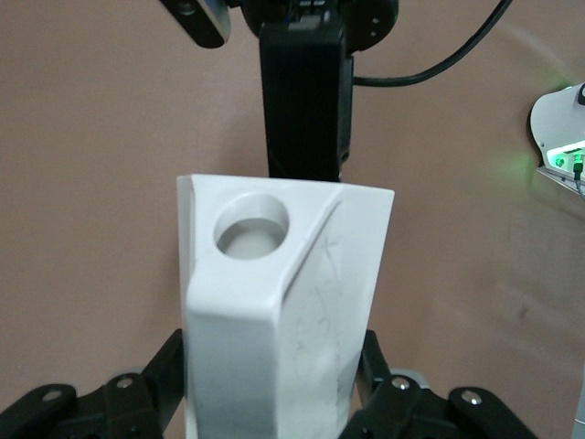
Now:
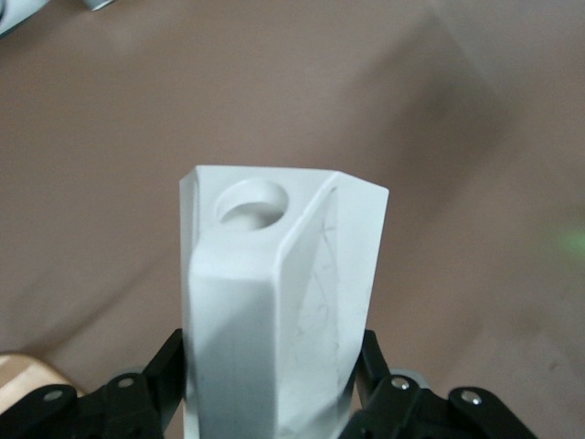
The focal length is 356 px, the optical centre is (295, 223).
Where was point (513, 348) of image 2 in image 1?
[474, 312]
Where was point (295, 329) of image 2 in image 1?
moved
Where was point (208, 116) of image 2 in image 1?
[30, 214]
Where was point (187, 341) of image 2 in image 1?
on the gripper
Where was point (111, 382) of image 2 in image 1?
on the gripper
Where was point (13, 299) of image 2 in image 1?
out of view
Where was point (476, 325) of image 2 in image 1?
[424, 305]
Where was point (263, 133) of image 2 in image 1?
[102, 206]
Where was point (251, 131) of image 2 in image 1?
[87, 209]
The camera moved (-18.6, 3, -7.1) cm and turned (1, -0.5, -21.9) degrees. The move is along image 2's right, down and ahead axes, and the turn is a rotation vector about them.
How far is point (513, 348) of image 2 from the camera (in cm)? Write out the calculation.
Same point in image 1: (474, 312)
Lens distortion: small
Without the rotation = (474, 312) rotated by (-1, 0.5, 21.9) degrees = (431, 381)
Parallax in x = 431 - 513 = -82 px
Pixels from centre = 431 - 295 = 136 px
Depth = (focal length × move right - pixels from centre × move ahead) / parallax = (356 × (-18.6) - 136 × (-7.1)) / (-82) = (-6621.6 - (-965.6)) / (-82) = -5656 / (-82) = 69.0 cm
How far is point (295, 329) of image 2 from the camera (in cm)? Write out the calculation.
Same point in image 1: it moved, so can't triangulate
Depth ≈ 11.2 cm
